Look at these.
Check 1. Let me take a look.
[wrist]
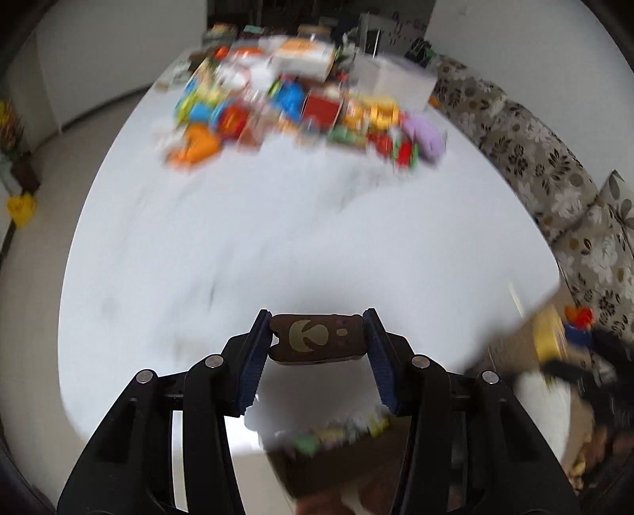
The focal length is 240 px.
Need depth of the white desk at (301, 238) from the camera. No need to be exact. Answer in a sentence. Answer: By my estimate, the white desk at (301, 238) is 271 mm from the camera.
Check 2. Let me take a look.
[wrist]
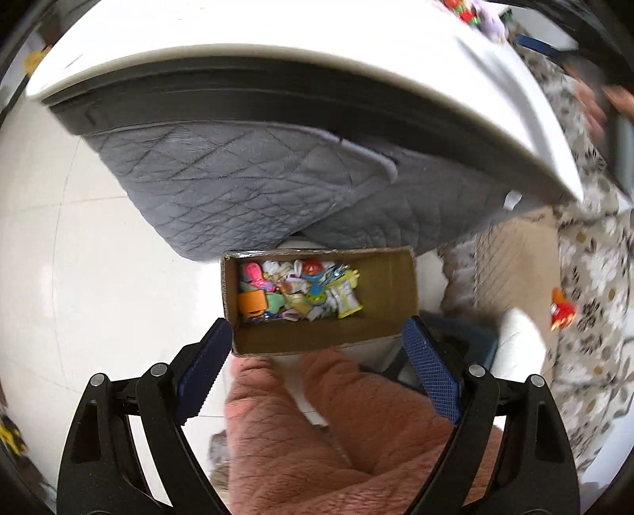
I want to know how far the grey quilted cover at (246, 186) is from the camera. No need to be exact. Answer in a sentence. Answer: Looking through the camera, the grey quilted cover at (246, 186) is about 299 mm away.
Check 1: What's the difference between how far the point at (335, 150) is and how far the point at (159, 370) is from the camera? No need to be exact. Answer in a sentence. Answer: The distance from the camera to the point at (335, 150) exceeds that to the point at (159, 370) by 184 mm.
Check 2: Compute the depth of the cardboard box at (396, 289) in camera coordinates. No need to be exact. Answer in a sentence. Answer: The camera is separated from the cardboard box at (396, 289) by 557 mm.
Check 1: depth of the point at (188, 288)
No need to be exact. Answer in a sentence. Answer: The photo places the point at (188, 288) at a depth of 223 mm.
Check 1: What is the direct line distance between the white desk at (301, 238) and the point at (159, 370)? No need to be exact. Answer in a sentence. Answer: Between the white desk at (301, 238) and the point at (159, 370), the distance is 208 mm.
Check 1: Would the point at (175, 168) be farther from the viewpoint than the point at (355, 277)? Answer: Yes.
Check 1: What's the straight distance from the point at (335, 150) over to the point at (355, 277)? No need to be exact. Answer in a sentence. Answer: A straight line from the point at (335, 150) to the point at (355, 277) would be 218 mm long.
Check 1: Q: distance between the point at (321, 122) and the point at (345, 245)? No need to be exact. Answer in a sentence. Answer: The distance from the point at (321, 122) to the point at (345, 245) is 186 mm.
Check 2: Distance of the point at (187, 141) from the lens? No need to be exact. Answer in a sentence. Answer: The distance between the lens and the point at (187, 141) is 183 mm.
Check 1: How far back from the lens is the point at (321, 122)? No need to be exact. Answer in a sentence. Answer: The photo places the point at (321, 122) at a depth of 312 mm.
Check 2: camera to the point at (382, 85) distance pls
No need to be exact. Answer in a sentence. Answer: The camera is separated from the point at (382, 85) by 124 mm.
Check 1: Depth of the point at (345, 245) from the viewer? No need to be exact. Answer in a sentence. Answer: The photo places the point at (345, 245) at a depth of 274 mm.
